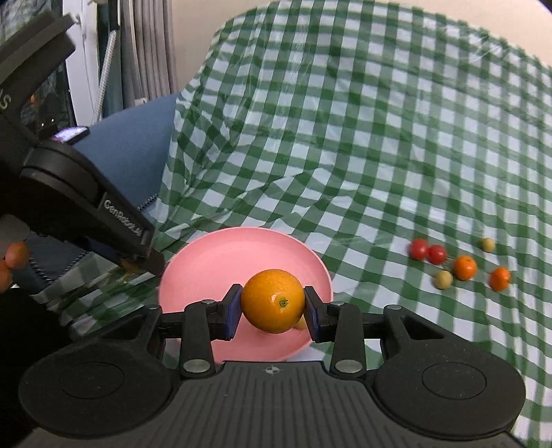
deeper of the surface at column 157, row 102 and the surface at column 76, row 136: the surface at column 157, row 102
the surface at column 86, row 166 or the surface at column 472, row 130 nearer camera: the surface at column 86, row 166
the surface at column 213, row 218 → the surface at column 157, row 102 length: 28 cm
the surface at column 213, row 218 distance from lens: 41 cm
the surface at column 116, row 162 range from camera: 32 cm
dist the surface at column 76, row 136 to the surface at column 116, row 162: 9 cm
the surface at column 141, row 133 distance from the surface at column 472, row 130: 65 cm
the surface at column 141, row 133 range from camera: 36 cm
